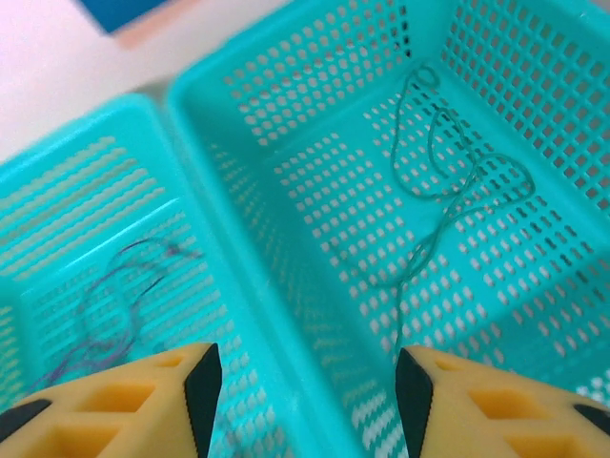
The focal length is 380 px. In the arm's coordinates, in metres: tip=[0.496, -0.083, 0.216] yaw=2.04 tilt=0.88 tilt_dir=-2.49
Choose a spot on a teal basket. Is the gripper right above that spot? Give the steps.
Teal basket: at (263, 174)
Spot straight below the gripper: (356, 375)
Offset right in the picture: about -0.083 m
Offset up in the picture: about 0.175 m
Picture right, in the arm's axes = (cos(yaw), sin(yaw)) = (cos(2.04), sin(2.04)) = (-0.452, 0.892)
Picture up, in the arm's axes = (-sin(yaw), cos(yaw)) = (-0.892, -0.452)
Move = offset right * picture right + offset up * picture up = -0.083 * (-0.452, 0.892) + 0.175 * (-0.892, -0.452) = (-0.119, -0.153) m
New position = tip + move = (0.496, -0.083) + (-0.119, -0.153) = (0.377, -0.236) m
Length of the move = sqrt((-0.119)^2 + (-0.153)^2) = 0.194 m
Lined up (within 0.02 m)? 0.194 >= 0.02, so no
